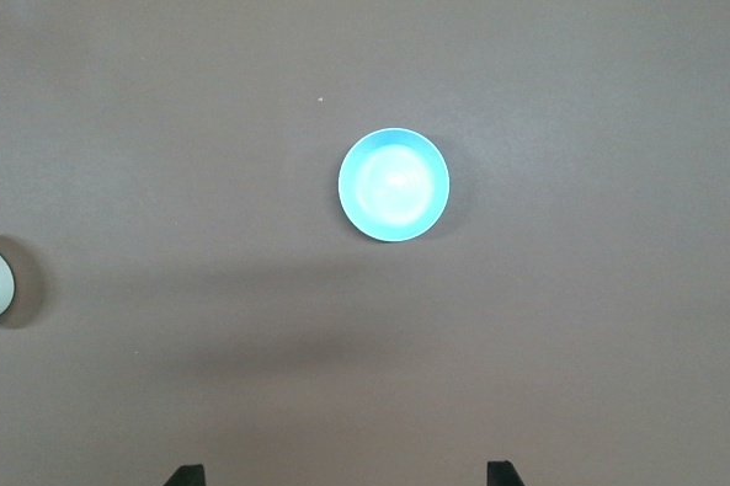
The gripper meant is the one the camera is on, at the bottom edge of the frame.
- the blue bowl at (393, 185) from fingertips, gripper axes: 3.2 cm right / 14.3 cm up / 40.4 cm forward
